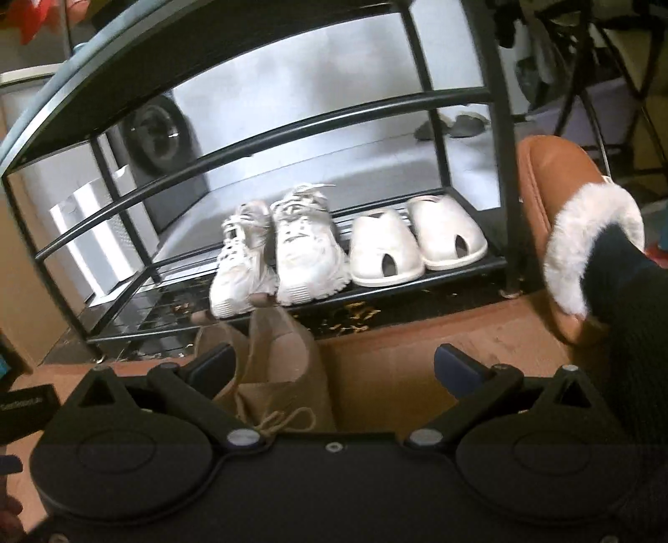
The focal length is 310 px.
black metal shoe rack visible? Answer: Yep
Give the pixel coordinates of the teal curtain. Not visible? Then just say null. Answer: null
